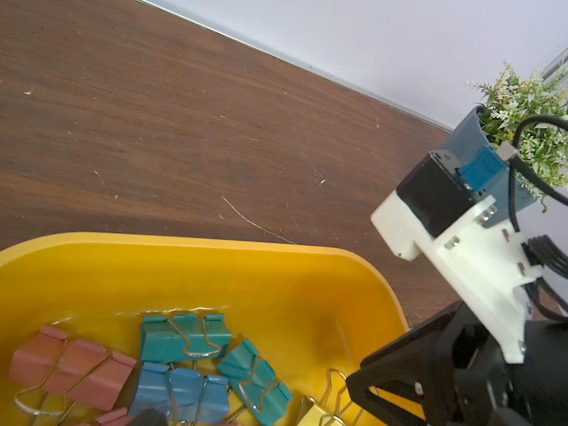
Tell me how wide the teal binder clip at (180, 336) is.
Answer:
Around 29 mm.
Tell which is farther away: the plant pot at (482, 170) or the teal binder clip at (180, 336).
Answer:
The teal binder clip.
